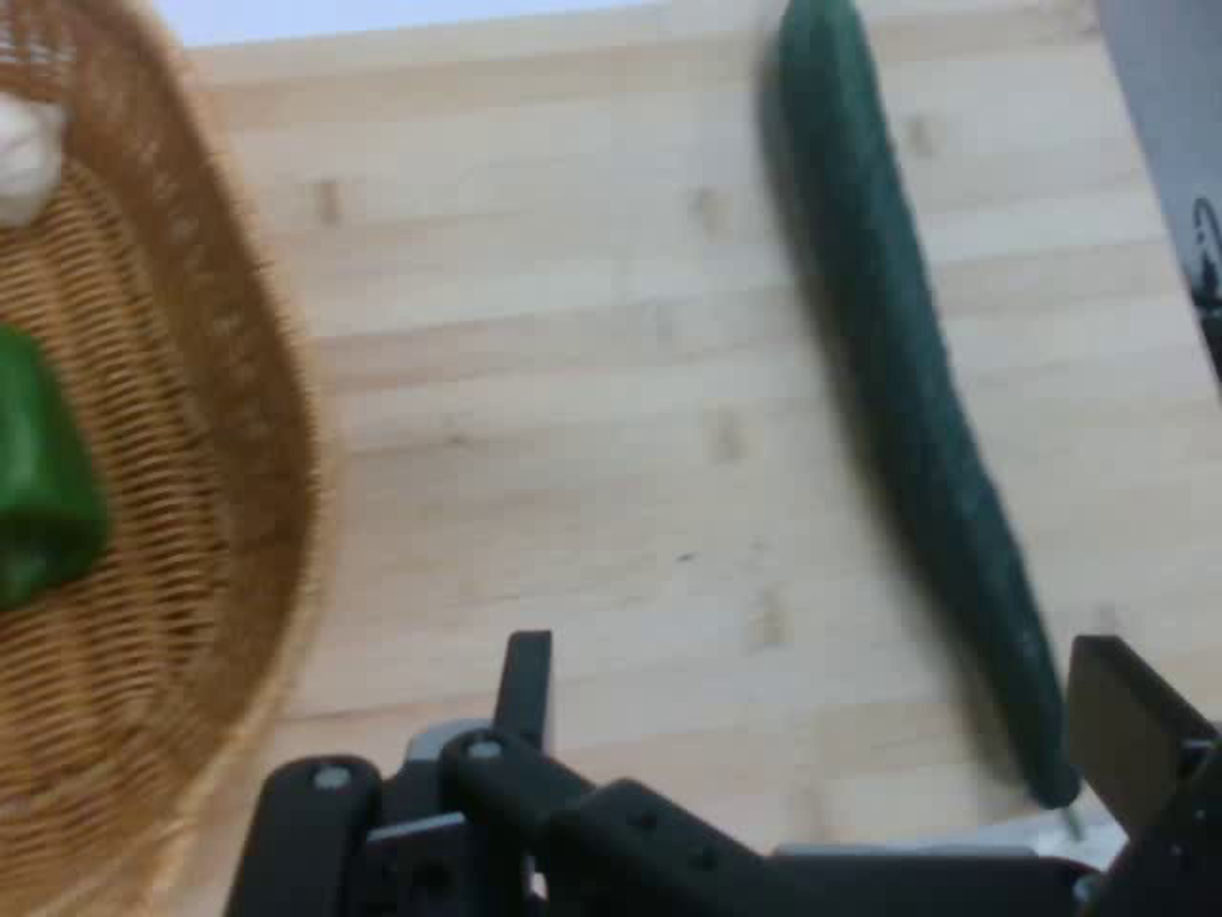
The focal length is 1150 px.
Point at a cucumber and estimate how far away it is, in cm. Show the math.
Location: (913, 381)
Edges: (867, 421), (955, 395)
Size in the image = sqrt((955 - 867)**2 + (421 - 395)**2) = 92 px
Physical size ~ 3.5 cm
Distance = focal length * physical size / size in the image = 1150 * 3.5 / 92 = 43.8 cm
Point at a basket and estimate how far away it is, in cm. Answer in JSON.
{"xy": [210, 554], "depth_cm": 41.0}
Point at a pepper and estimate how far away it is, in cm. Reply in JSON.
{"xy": [39, 486], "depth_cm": 35.1}
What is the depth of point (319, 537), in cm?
34.2
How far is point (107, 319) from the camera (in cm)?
43.2
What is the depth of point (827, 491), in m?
0.441
